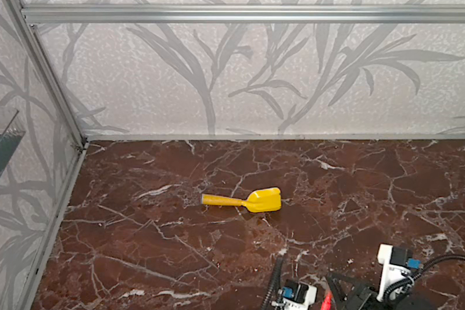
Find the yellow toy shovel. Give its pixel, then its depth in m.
(264, 199), 1.099 m
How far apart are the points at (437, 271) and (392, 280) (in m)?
0.351
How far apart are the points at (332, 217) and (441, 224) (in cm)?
26.9
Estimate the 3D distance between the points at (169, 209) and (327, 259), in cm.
41.2
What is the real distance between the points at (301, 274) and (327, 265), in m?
0.065
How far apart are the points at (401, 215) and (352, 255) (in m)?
0.174
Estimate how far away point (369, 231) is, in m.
1.047
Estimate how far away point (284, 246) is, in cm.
101.7
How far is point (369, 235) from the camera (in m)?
1.041
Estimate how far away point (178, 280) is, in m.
0.960
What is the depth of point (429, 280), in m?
0.962
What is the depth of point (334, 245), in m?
1.019
